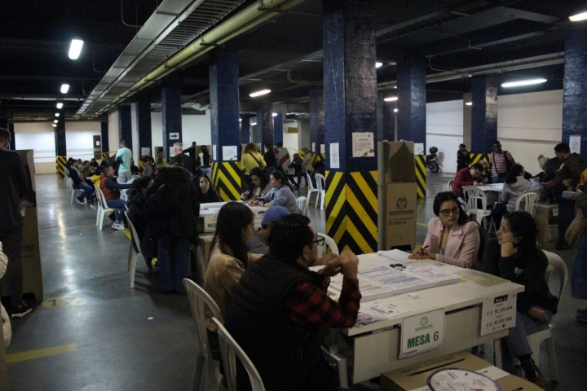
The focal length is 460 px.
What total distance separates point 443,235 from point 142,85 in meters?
10.5

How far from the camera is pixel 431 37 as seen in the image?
966cm

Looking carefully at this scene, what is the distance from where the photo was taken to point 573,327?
11.6 feet

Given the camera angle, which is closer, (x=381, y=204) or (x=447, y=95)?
(x=381, y=204)

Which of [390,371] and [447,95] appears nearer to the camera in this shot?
[390,371]

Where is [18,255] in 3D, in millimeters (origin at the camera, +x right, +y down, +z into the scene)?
(-2364, 515, 3963)

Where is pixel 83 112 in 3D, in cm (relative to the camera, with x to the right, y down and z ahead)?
(-863, -344, 1897)

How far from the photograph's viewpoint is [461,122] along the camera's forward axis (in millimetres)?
18781

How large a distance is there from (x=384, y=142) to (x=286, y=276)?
341 centimetres

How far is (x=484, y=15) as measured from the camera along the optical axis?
7.82m

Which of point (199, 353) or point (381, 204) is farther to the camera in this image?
point (381, 204)

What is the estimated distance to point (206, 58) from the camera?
10898 millimetres

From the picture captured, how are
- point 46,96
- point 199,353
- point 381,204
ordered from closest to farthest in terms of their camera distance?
1. point 199,353
2. point 381,204
3. point 46,96

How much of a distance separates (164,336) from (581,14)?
6.52 metres

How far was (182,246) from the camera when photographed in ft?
14.9

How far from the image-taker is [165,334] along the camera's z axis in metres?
3.59

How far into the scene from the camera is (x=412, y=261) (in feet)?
9.39

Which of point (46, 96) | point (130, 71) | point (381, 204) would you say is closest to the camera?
point (381, 204)

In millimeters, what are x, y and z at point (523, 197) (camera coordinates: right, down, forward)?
(3041, 27, 6090)

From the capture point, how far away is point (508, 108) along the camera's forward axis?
16.6m

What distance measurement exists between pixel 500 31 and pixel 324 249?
592 cm

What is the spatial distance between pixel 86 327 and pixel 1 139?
5.67ft

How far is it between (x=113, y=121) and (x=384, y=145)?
69.9 feet
